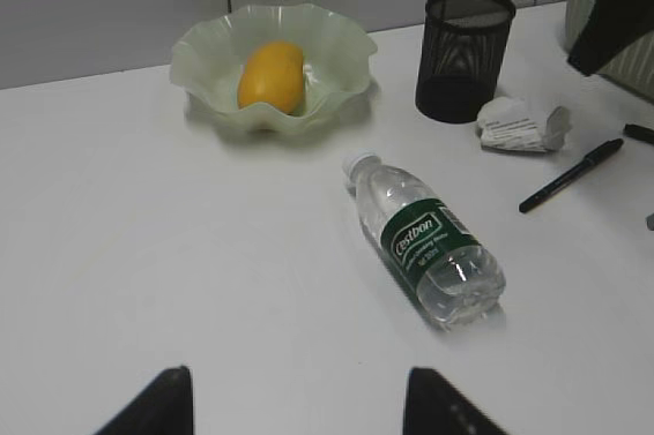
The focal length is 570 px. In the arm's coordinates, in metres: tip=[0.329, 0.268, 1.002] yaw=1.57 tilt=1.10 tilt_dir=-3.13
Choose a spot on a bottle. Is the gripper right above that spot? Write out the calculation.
Bottle: pixel (429, 242)
Spot straight below the gripper: below the image
Gap right in the image ≈ 0.094 m
Gap up in the image ≈ 0.222 m
Image right, in the arm's axes = (cos(yaw), sin(yaw)) = (cos(1.57), sin(1.57)) = (0.001, 1.000)
Image up, in the arm's axes = (-sin(yaw), cos(yaw)) = (-1.000, 0.001)
Move = gap right · image right + gap up · image up = 0.094 · (0.001, 1.000) + 0.222 · (-1.000, 0.001) = (-0.222, 0.094) m
Target = tip + move = (0.329, 0.268) + (-0.222, 0.094) = (0.107, 0.362) m
Length of the move = √((-0.222)² + 0.094²) = 0.241 m
Lined up (within 0.02 m)? 0.241 ≥ 0.02, so no
